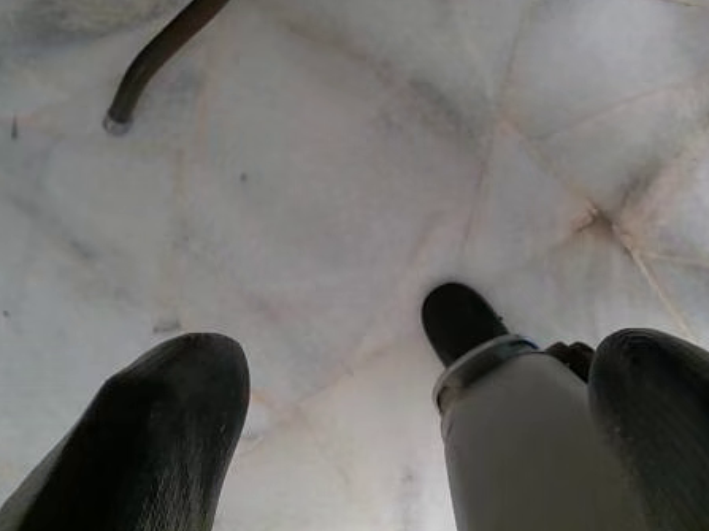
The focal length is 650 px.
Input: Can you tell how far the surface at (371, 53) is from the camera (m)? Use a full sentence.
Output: In this image, the depth of the surface at (371, 53) is roughly 0.652 m.
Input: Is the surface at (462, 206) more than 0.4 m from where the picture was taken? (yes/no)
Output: yes
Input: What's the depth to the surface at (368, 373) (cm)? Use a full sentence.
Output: Relative to the camera, the surface at (368, 373) sits at a depth of 65.0 cm.
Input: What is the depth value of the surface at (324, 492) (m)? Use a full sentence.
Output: Relative to the camera, the surface at (324, 492) sits at a depth of 0.657 m.
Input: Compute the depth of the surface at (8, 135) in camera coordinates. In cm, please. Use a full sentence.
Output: Relative to the camera, the surface at (8, 135) sits at a depth of 70.8 cm.
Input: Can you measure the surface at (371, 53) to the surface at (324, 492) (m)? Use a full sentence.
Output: Measured in 3D, the distance from the surface at (371, 53) to the surface at (324, 492) is 0.448 m.
